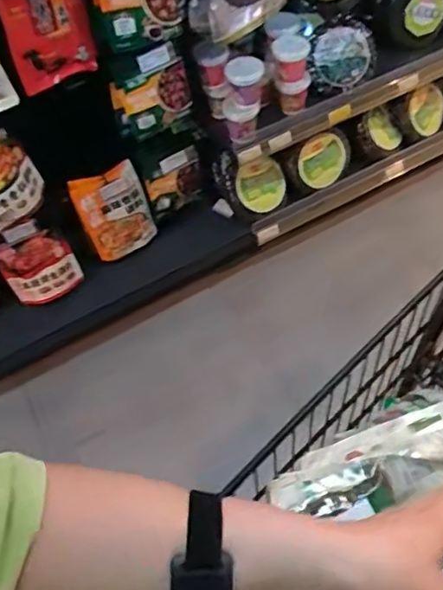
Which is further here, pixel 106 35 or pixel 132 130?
pixel 132 130

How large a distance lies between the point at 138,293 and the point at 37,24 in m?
0.794

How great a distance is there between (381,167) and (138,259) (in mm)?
894

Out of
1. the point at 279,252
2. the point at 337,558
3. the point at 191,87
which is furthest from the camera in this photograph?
the point at 279,252

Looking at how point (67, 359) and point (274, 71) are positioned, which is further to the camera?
point (67, 359)

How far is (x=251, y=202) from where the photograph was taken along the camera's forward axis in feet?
5.785

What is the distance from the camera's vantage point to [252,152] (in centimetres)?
163.5

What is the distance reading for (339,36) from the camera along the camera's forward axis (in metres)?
1.649

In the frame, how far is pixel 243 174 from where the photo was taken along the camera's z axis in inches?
70.51

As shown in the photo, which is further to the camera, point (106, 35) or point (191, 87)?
point (191, 87)

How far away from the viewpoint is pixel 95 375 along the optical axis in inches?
67.85

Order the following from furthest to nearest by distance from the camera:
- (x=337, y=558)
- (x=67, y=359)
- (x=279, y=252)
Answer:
(x=279, y=252) > (x=67, y=359) > (x=337, y=558)

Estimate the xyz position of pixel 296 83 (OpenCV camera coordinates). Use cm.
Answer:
(21.3, -60.2, 161.2)

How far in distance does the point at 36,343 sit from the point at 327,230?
104.6 cm

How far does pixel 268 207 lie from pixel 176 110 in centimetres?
44.4

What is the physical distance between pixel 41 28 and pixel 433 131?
55.50 inches

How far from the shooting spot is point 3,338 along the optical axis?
1.693 meters

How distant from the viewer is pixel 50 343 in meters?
1.728

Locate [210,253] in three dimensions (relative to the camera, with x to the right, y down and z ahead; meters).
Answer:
(-0.033, -0.131, 1.792)

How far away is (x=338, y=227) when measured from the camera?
2.046 m

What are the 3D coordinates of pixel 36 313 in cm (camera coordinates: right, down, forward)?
(-53.7, 5.3, 170.8)

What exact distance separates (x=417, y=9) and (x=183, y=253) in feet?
3.583

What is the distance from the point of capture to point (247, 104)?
4.994ft
